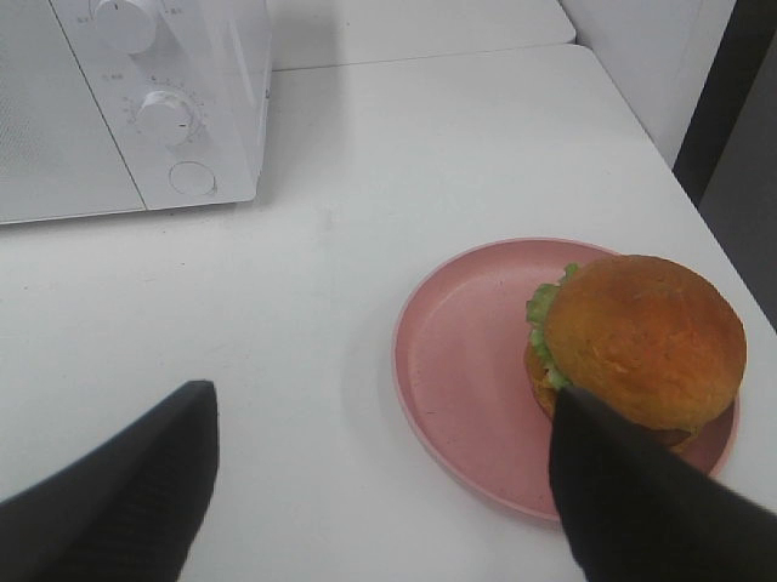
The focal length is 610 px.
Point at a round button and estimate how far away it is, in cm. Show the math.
Location: (192, 178)
Edges: (169, 178), (214, 178)
Apparent size = 214 − 169 = 45 px
Real size ≈ 3.5 cm
Depth = focal length × real size ÷ apparent size = 610 × 3.5 ÷ 45 = 47.4 cm
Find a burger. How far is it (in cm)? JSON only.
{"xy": [633, 327], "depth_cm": 32.1}
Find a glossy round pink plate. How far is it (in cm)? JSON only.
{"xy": [470, 406], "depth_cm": 39.2}
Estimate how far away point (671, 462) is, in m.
0.088
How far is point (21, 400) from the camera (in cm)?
42.2
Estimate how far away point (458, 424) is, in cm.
38.4
